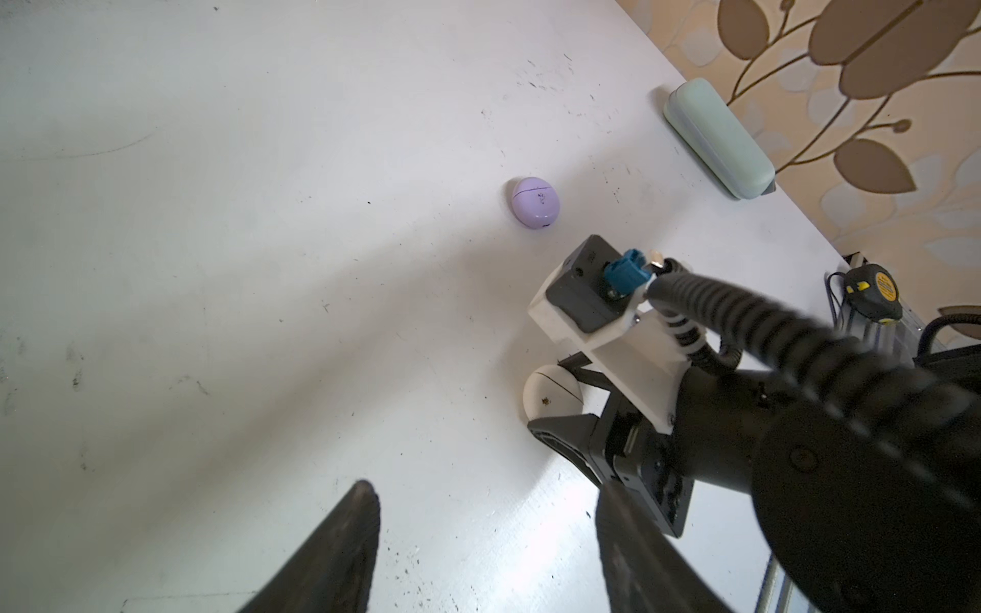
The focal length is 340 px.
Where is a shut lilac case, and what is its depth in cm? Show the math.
Pixel: (533, 203)
Edges: (524, 178), (543, 226)
Size in the image = √((543 - 524)² + (226 - 178)²) = 52 px
Physical size ≈ 4.8 cm
Depth = focal length · physical size / size in the image = 340 · 4.8 / 52 = 31.4 cm
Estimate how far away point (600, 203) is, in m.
0.388
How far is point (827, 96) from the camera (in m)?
0.525
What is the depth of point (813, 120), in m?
0.547
